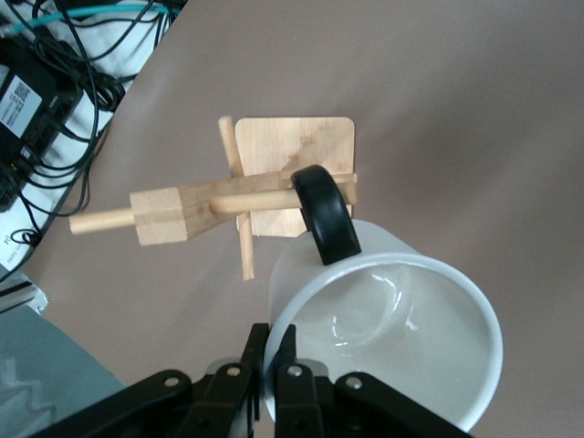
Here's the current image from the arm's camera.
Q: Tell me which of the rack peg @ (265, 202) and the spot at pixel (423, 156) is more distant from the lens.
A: the spot at pixel (423, 156)
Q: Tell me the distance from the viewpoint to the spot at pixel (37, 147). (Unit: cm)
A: approx. 53.0 cm
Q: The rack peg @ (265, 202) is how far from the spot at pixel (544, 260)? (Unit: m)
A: approx. 0.440 m
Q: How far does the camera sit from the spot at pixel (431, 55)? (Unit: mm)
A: approx. 433 mm
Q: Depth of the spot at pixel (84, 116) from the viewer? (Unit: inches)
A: approx. 21.0 in
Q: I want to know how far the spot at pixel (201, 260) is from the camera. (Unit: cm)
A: approx. 53.7 cm
